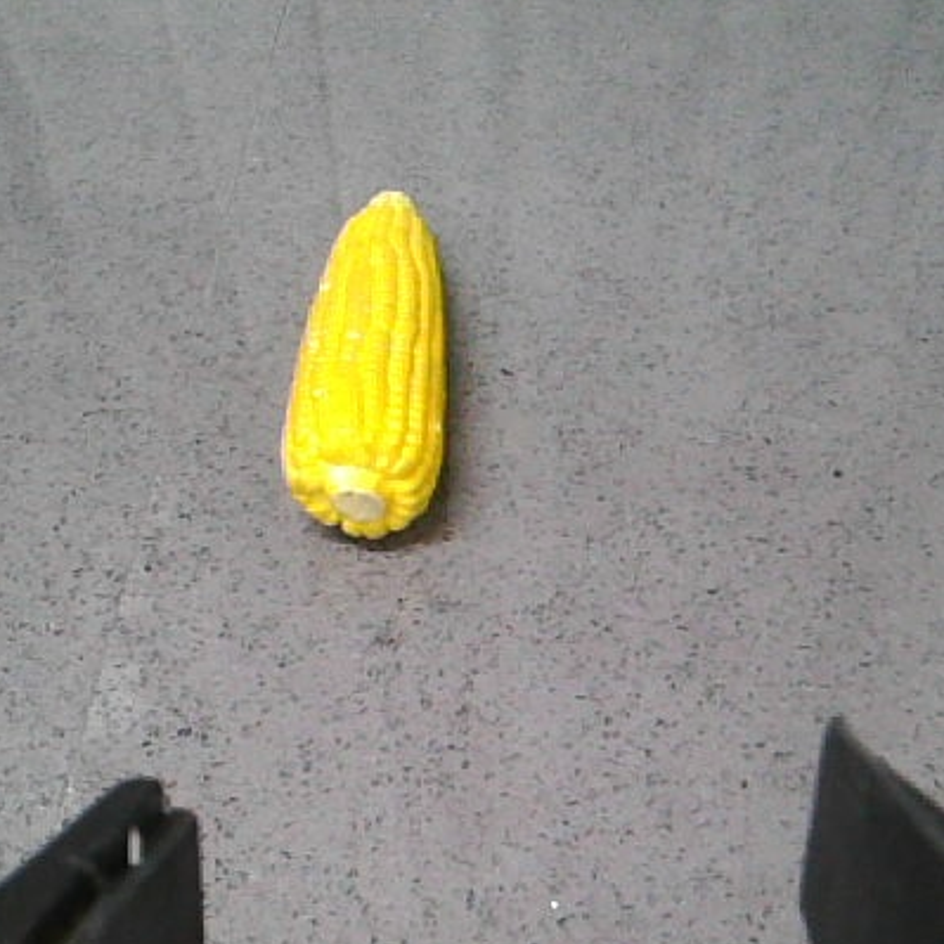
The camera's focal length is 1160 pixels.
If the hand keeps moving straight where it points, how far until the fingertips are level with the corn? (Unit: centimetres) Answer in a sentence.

Along the tool axis, the corn sits beyond the tool tip by 24.5cm.

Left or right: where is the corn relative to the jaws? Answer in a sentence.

From the hand's current position, the corn is to the left.

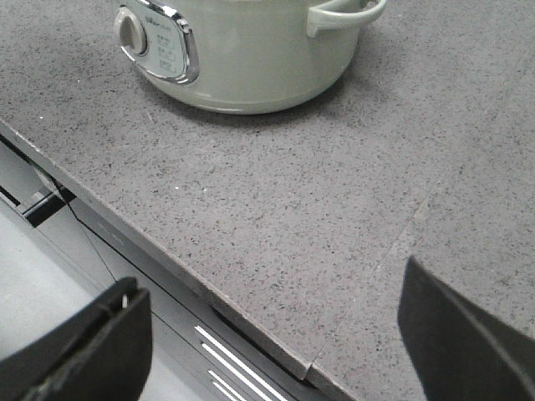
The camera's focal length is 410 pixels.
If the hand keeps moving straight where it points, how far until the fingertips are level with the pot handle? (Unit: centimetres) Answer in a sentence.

Along the tool axis, the pot handle sits beyond the tool tip by 24.3cm.

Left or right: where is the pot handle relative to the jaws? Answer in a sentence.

From the hand's current position, the pot handle is to the right.

